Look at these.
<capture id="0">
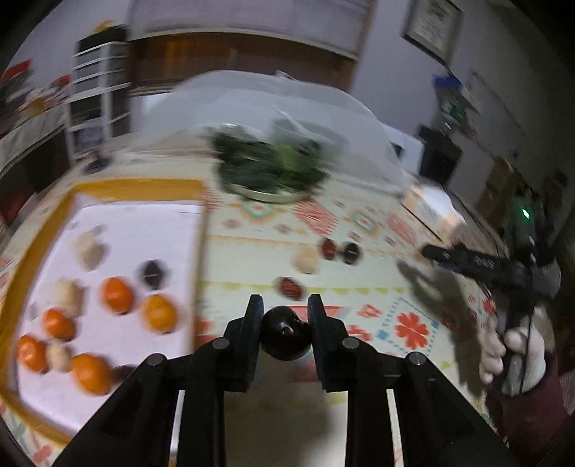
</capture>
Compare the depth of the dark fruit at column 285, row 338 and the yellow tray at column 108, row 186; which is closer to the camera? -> The dark fruit
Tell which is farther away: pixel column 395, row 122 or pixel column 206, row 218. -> Pixel column 395, row 122
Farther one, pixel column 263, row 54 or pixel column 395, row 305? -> Pixel column 263, row 54
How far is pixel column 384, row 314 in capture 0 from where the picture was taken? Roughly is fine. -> 0.23m
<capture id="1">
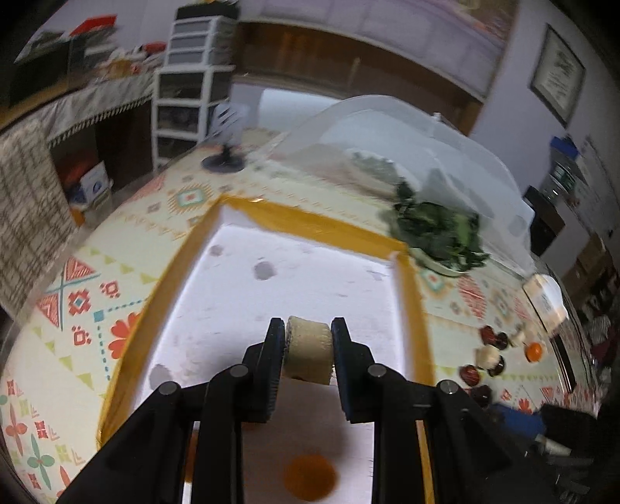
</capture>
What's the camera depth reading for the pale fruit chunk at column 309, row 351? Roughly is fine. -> 0.11m
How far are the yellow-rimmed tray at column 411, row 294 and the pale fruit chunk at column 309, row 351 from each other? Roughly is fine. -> 0.17m
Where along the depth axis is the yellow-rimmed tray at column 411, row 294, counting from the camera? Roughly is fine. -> 0.24m
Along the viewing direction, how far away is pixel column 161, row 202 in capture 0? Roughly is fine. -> 0.28m
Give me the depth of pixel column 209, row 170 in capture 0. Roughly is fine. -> 0.39m
